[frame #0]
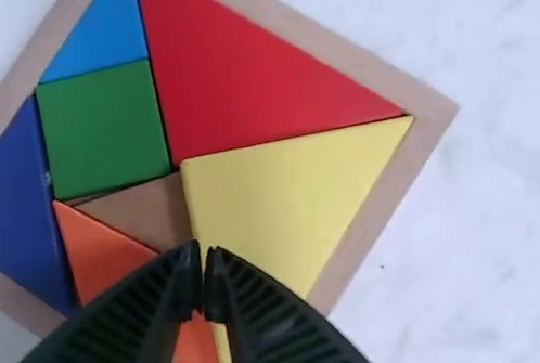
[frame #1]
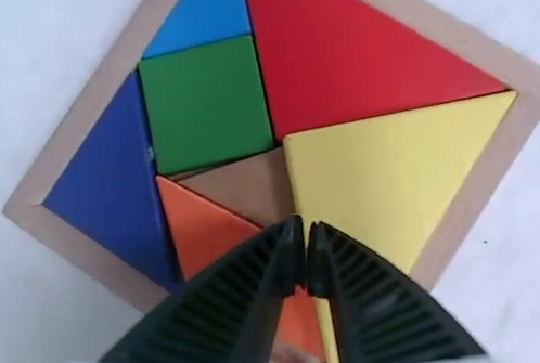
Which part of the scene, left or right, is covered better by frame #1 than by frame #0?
left
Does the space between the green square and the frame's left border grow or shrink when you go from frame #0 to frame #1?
grow
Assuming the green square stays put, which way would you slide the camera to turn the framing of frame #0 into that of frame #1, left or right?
left
